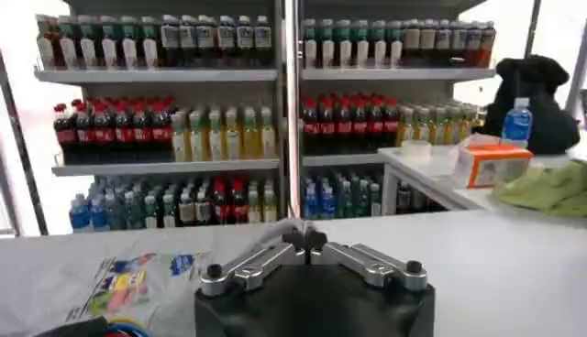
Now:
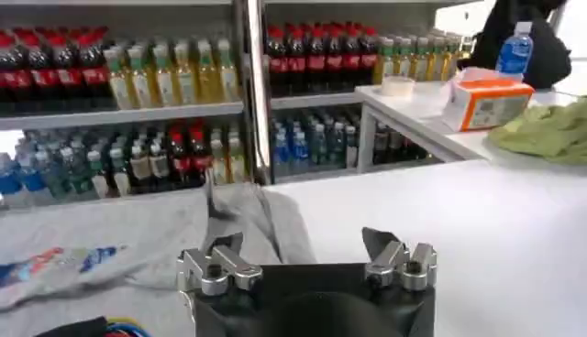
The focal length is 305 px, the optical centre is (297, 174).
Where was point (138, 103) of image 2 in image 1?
[191, 157]
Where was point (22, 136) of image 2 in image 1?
[93, 181]
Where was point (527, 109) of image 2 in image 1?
[529, 170]
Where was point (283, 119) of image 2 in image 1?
[314, 175]
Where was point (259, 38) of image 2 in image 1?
[295, 105]
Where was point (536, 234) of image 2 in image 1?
[517, 266]
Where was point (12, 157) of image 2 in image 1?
[85, 198]
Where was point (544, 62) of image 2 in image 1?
[550, 130]
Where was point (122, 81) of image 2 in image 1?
[181, 138]
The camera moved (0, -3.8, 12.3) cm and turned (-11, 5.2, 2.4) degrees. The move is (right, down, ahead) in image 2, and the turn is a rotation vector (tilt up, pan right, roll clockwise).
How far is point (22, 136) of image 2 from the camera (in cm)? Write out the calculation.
Match in image 1: (93, 181)
Lens distortion: small
Corrected for the turn = (93, 181) rotated by (11, -5.2, -2.4) degrees = (47, 130)
Shift in x = 47 − 22 = 25 px
Pixels from centre = 47 − 297 = -250 px
Depth = (focal length × move right − pixels from centre × move ahead) ÷ shift = (305 × 0 − (-250) × 12.3) ÷ 25 = (0 − (-3075)) ÷ 25 = 3075 ÷ 25 = 123.0 cm
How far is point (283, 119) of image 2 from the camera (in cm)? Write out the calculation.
Match in image 1: (314, 175)
Lens distortion: small
Corrected for the turn = (314, 175) rotated by (11, -5.2, -2.4) degrees = (285, 116)
Shift in y = 116 − 119 = -3 px, too small to triangulate
Depth by eye ≈ 136.4 cm
